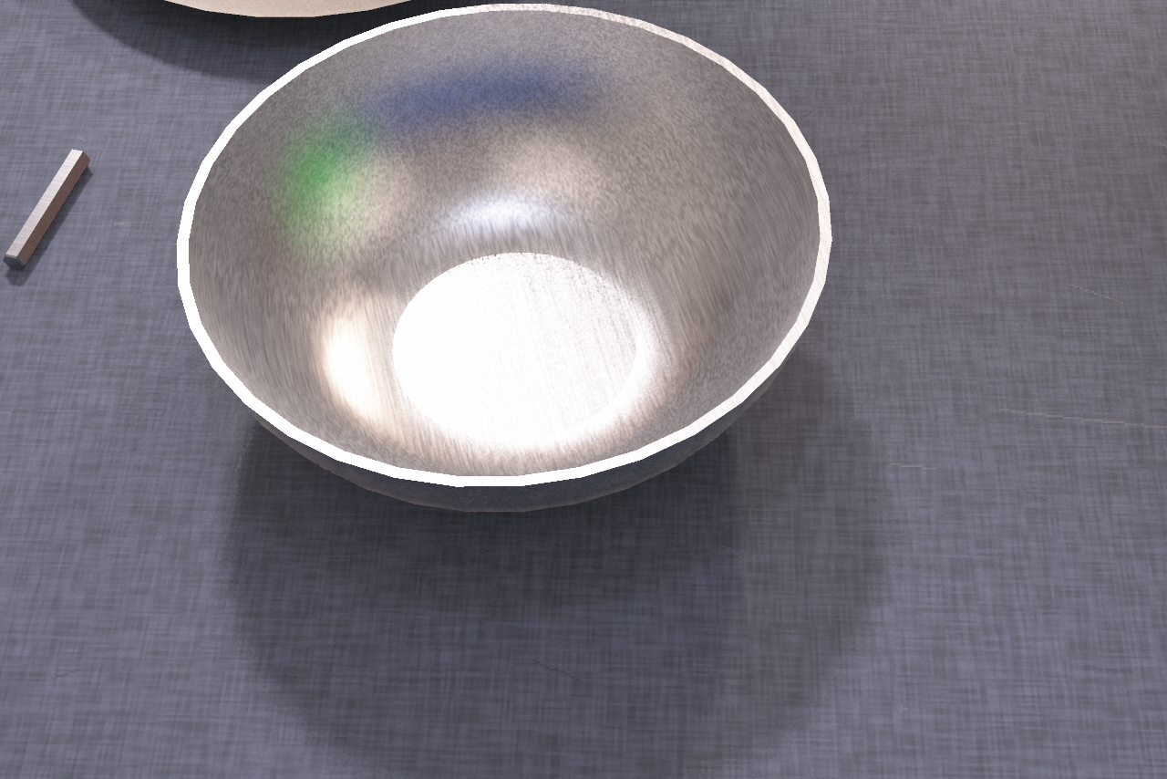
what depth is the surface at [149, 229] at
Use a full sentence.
In this image, the depth of the surface at [149, 229] is roughly 0.600 meters.
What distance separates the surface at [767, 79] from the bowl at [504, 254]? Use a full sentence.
The real-world distance between the surface at [767, 79] and the bowl at [504, 254] is approximately 0.112 meters.
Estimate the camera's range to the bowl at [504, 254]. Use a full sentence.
The bowl at [504, 254] lies at roughly 0.584 meters from the camera.
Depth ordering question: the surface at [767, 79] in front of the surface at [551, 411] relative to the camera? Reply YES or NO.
NO.
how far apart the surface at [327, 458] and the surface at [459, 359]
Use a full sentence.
The surface at [459, 359] lies at a distance from the surface at [327, 458] of about 0.088 meters.
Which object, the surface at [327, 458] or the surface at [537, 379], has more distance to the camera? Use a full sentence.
For the surface at [327, 458] versus the surface at [537, 379], the deeper object is the surface at [537, 379].
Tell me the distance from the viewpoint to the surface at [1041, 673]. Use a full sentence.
The distance between the lens and the surface at [1041, 673] is 0.497 meters.
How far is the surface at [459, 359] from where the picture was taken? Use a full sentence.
The surface at [459, 359] appears at a camera distance of 0.560 meters.
